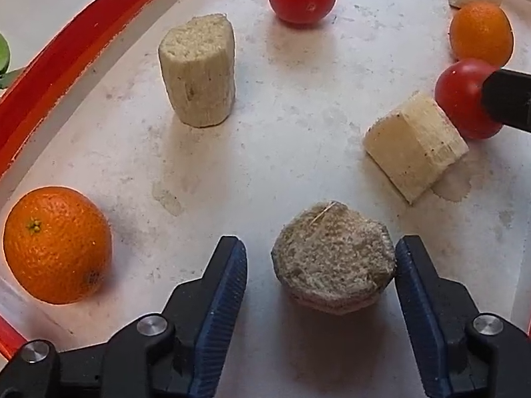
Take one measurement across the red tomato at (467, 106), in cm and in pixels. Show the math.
Real size: about 3.3 cm
Endpoints: (462, 61), (472, 140)
Size in pixels = sqrt((472 - 462)^2 + (140 - 61)^2) = 80 px
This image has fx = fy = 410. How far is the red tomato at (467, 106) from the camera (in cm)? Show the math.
Distance = focal length * real size / size in pixels = 410 * 3.3 / 80 = 16.9 cm
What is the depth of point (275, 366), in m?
0.12
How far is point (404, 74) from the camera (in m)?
0.19
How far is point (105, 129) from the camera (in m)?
0.15
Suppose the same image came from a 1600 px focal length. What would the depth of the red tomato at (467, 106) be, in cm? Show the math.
Distance = focal length * real size / size in pixels = 1600 * 3.3 / 80 = 66.0 cm
